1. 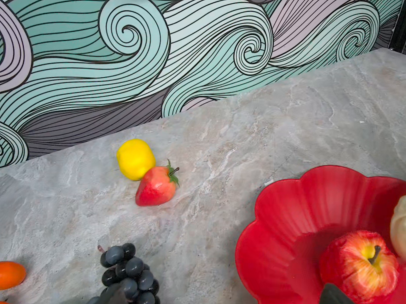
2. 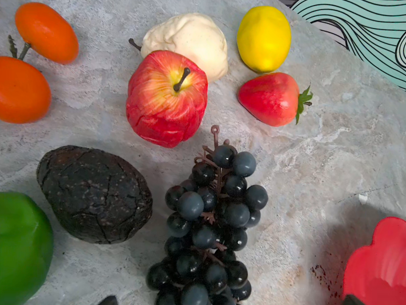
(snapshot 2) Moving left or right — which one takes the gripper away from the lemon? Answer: left
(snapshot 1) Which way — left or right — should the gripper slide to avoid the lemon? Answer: right
